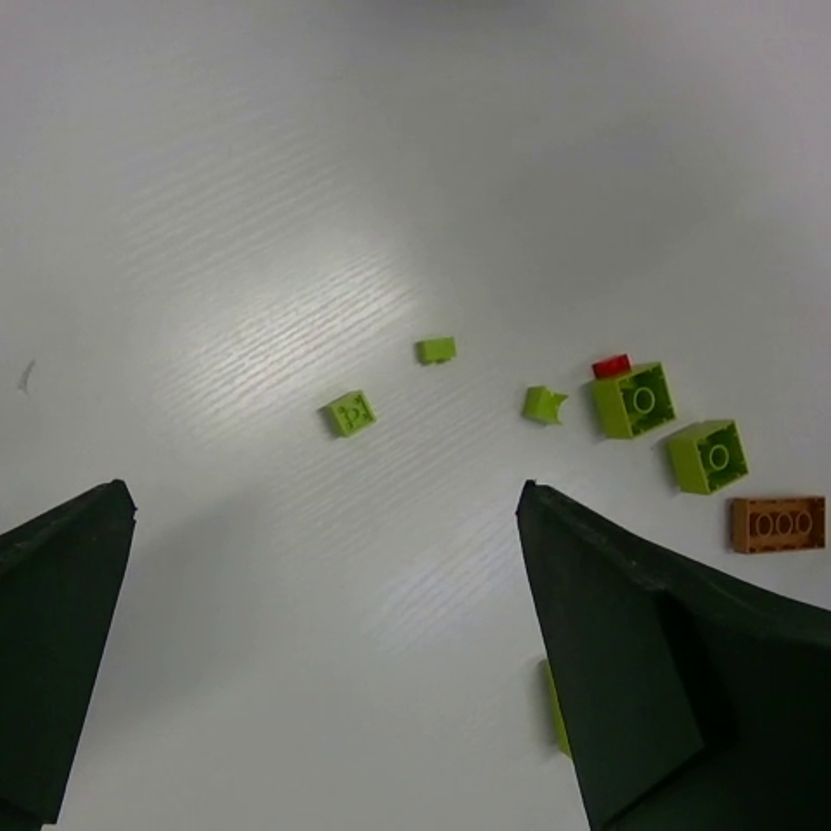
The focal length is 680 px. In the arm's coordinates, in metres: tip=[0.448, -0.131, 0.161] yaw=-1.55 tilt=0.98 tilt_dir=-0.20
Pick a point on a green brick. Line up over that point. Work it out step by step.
Green brick: at (705, 450)
Where the gripper would land: (226, 485)
Gap right in the picture ≈ 0.252 m
Gap up in the picture ≈ 0.014 m
Picture right, in the arm's axes = (cos(yaw), sin(yaw)) = (cos(-1.55), sin(-1.55)) = (0.021, -1.000)
Picture up, in the arm's axes = (-sin(yaw), cos(yaw)) = (1.000, 0.021)
Move = gap right * picture right + gap up * picture up = 0.252 * (0.021, -1.000) + 0.014 * (1.000, 0.021) = (0.019, -0.252) m
New position = tip + move = (0.448, -0.131) + (0.019, -0.252) = (0.467, -0.383) m
Distance to move = sqrt(0.019^2 + (-0.252)^2) = 0.253 m
Lined up before the move (within 0.02 m)? 0.253 >= 0.02, so no
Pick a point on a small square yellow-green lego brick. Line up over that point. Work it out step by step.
Small square yellow-green lego brick: at (352, 414)
Where the gripper would land: (226, 485)
Gap right in the picture ≈ 0.054 m
Gap up in the picture ≈ 0.031 m
Picture right, in the arm's axes = (cos(yaw), sin(yaw)) = (cos(-1.55), sin(-1.55)) = (0.021, -1.000)
Picture up, in the arm's axes = (-sin(yaw), cos(yaw)) = (1.000, 0.021)
Move = gap right * picture right + gap up * picture up = 0.054 * (0.021, -1.000) + 0.031 * (1.000, 0.021) = (0.032, -0.053) m
New position = tip + move = (0.448, -0.131) + (0.032, -0.053) = (0.480, -0.184) m
Distance to move = sqrt(0.032^2 + (-0.053)^2) = 0.062 m
Lined up before the move (within 0.02 m)? 0.062 >= 0.02, so no
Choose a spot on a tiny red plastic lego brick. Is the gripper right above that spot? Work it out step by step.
Tiny red plastic lego brick: at (617, 364)
Where the gripper would land: (226, 485)
Gap right in the picture ≈ 0.202 m
Gap up in the picture ≈ 0.060 m
Picture right, in the arm's axes = (cos(yaw), sin(yaw)) = (cos(-1.55), sin(-1.55)) = (0.021, -1.000)
Picture up, in the arm's axes = (-sin(yaw), cos(yaw)) = (1.000, 0.021)
Move = gap right * picture right + gap up * picture up = 0.202 * (0.021, -1.000) + 0.060 * (1.000, 0.021) = (0.064, -0.201) m
New position = tip + move = (0.448, -0.131) + (0.064, -0.201) = (0.512, -0.332) m
Distance to move = sqrt(0.064^2 + (-0.201)^2) = 0.211 m
Lined up (within 0.02 m)? 0.211 >= 0.02, so no
